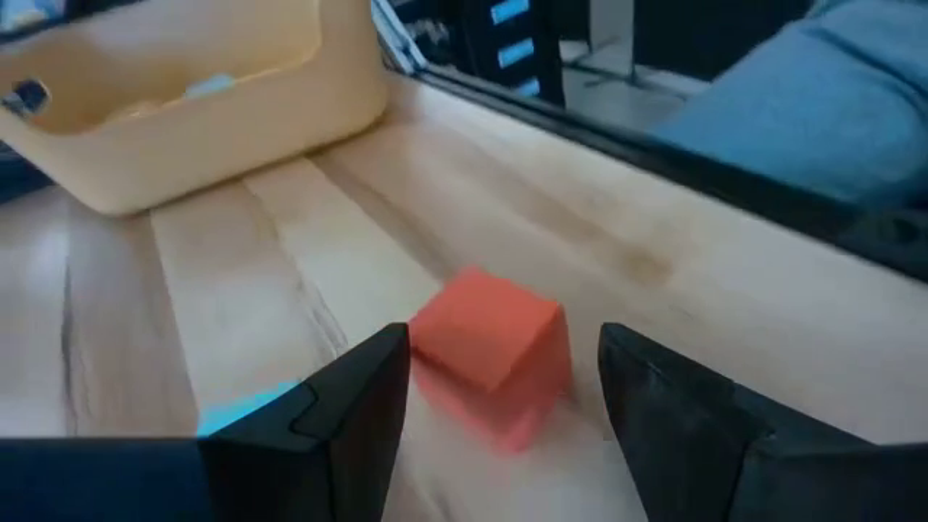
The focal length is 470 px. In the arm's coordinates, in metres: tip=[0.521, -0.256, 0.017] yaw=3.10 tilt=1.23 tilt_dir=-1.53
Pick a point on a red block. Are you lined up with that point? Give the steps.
Red block: at (489, 348)
Where the gripper would land if lowered vertically: (510, 347)
Offset right in the picture ≈ -0.004 m
Offset up in the picture ≈ -0.004 m
Picture right, in the arm's axes = (cos(yaw), sin(yaw)) = (cos(3.10), sin(3.10)) = (-0.999, 0.042)
Picture up, in the arm's axes = (-sin(yaw), cos(yaw)) = (-0.042, -0.999)
Move = offset right × picture right + offset up × picture up = -0.004 × (-0.999, 0.042) + (-0.004) × (-0.042, -0.999) = (0.004, 0.004) m
Goal = tip + move = (0.521, -0.256) + (0.004, 0.004) = (0.525, -0.252) m
Length of the move = √(0.004² + 0.004²) = 0.006 m
Lined up (within 0.02 m)? 0.006 < 0.02, so yes
